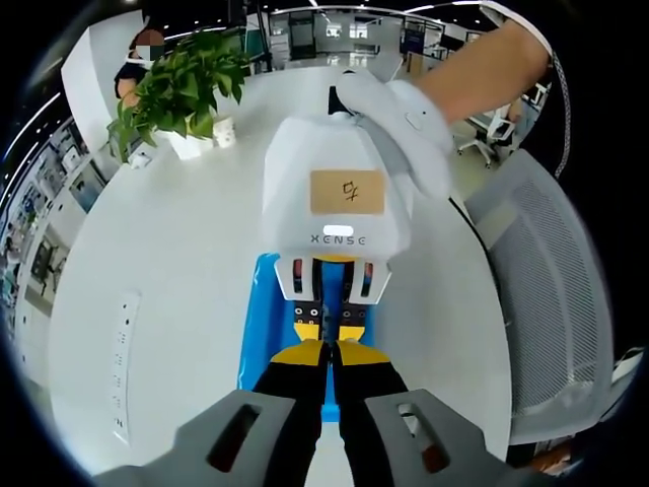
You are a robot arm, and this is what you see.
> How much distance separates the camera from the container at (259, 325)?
208 millimetres.
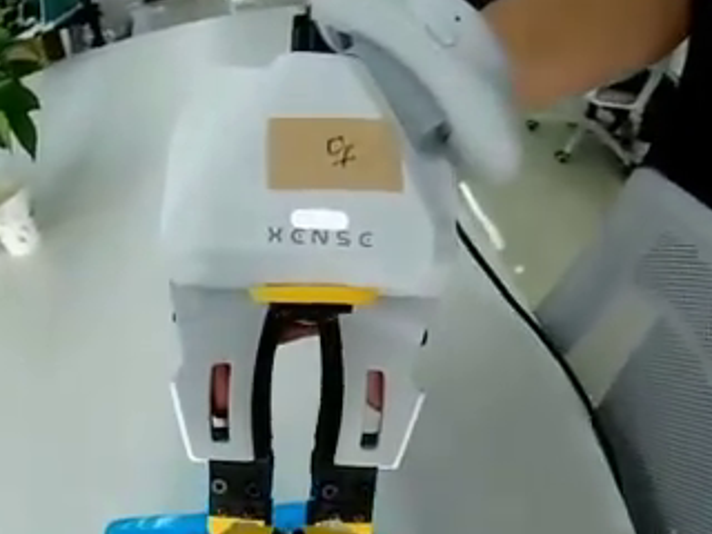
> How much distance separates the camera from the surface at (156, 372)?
347 millimetres.
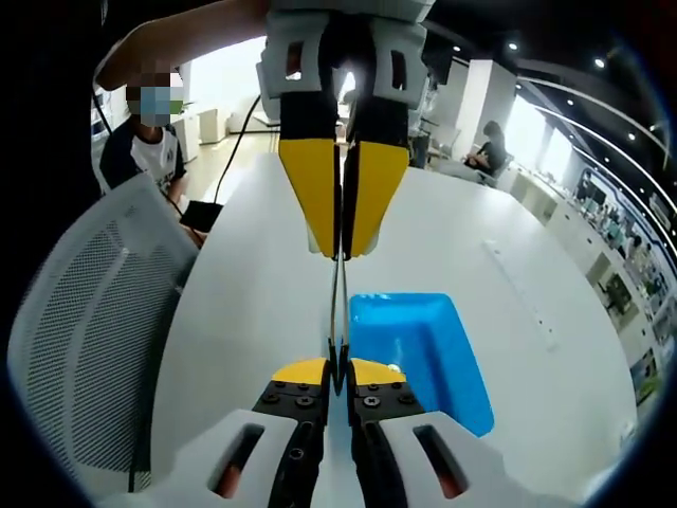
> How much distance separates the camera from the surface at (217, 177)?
2119 millimetres.
